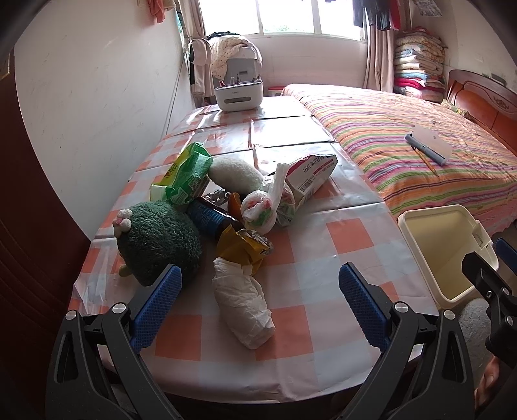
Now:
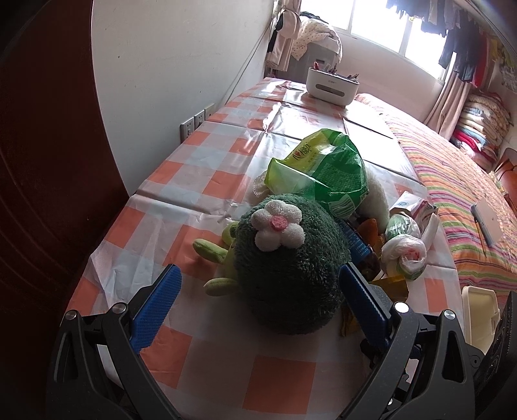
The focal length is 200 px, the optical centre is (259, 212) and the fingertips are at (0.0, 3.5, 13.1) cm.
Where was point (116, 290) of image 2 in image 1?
[88, 297]
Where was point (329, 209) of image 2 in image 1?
[172, 201]
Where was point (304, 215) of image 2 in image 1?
[134, 212]
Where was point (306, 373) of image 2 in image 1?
[194, 324]
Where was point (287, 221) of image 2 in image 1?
[122, 218]
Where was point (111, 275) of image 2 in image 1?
[85, 290]
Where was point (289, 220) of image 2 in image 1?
[123, 218]
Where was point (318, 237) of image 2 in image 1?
[140, 221]
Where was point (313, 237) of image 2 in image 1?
[137, 222]
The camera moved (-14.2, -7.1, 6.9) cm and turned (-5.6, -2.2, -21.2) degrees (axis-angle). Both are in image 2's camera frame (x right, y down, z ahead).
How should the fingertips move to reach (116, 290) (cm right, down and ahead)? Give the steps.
Match in image 1: (88, 297)
Lens distortion: too large to triangulate
Depth by eye: about 15.3 cm
Right of the camera: about -14.6 cm
Down from the camera: about 8.0 cm
From the fingertips = (right, down, depth) - fingertips = (-14.6, 8.0, 15.3) - (0.0, 3.5, 13.1) = (-14.6, 4.5, 2.2) cm
If I closed now, would that point be between the fingertips? no
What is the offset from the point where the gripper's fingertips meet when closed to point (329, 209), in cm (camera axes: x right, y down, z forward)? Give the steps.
Match in image 1: (172, 201)
Lens distortion: too large to triangulate
Depth by eye: about 16.2 cm
Right of the camera: about 6.0 cm
Down from the camera: about -0.3 cm
From the fingertips = (right, down, depth) - fingertips = (6.0, -0.3, 16.2) - (0.0, 3.5, 13.1) = (6.0, -3.8, 3.1) cm
If I closed now, would that point be between the fingertips? no
